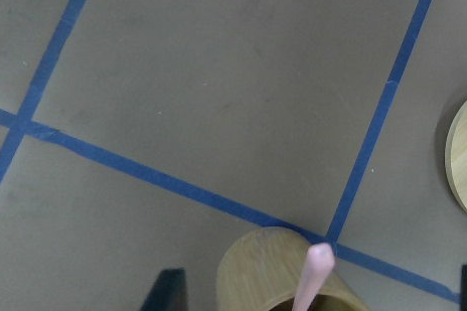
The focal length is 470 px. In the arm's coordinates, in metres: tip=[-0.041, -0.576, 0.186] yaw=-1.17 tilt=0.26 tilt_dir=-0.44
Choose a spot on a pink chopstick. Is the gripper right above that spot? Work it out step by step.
Pink chopstick: pixel (306, 284)
Spot straight below the gripper: (319, 280)
Error right in the picture ≈ -0.003 m
Error up in the picture ≈ -0.004 m
Picture right, in the arm's axes = (cos(yaw), sin(yaw)) = (cos(-1.17), sin(-1.17)) = (0.390, -0.921)
Picture up, in the arm's axes = (-sin(yaw), cos(yaw)) = (0.921, 0.390)
Move = error right · picture right + error up · picture up = -0.003 · (0.390, -0.921) + (-0.004) · (0.921, 0.390) = (-0.005, 0.001) m
New position = tip + move = (-0.041, -0.576) + (-0.005, 0.001) = (-0.046, -0.575) m
Length of the move = √((-0.005)² + 0.001²) = 0.005 m
Lined up (within 0.02 m)? 0.005 < 0.02, so yes
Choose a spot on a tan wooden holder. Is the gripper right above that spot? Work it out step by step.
Tan wooden holder: pixel (249, 281)
Spot straight below the gripper: (319, 280)
Error right in the picture ≈ -0.013 m
Error up in the picture ≈ -0.029 m
Picture right, in the arm's axes = (cos(yaw), sin(yaw)) = (cos(-1.17), sin(-1.17)) = (0.390, -0.921)
Picture up, in the arm's axes = (-sin(yaw), cos(yaw)) = (0.921, 0.390)
Move = error right · picture right + error up · picture up = -0.013 · (0.390, -0.921) + (-0.029) · (0.921, 0.390) = (-0.032, 0.001) m
New position = tip + move = (-0.041, -0.576) + (-0.032, 0.001) = (-0.073, -0.575) m
Length of the move = √((-0.032)² + 0.001²) = 0.032 m
Lined up (within 0.02 m)? 0.032 ≥ 0.02, so no
